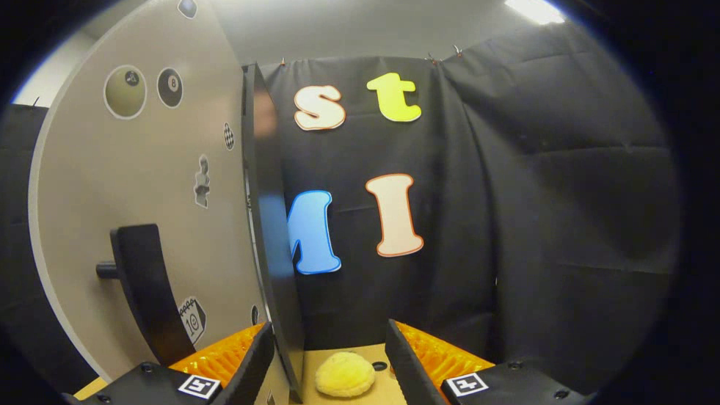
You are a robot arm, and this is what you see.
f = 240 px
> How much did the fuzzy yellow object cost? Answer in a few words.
Can't tell from the photo.
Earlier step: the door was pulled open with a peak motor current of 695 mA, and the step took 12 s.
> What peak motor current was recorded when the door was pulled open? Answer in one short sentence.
The peak motor current was 695 mA.
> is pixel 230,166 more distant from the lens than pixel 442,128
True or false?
False
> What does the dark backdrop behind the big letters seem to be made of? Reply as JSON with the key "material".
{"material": "fabric"}
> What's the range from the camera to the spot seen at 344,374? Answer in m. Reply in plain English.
Looking through the camera, the spot seen at 344,374 is about 0.482 metres away.
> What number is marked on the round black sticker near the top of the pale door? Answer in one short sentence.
The round black sticker is marked with the number 8.
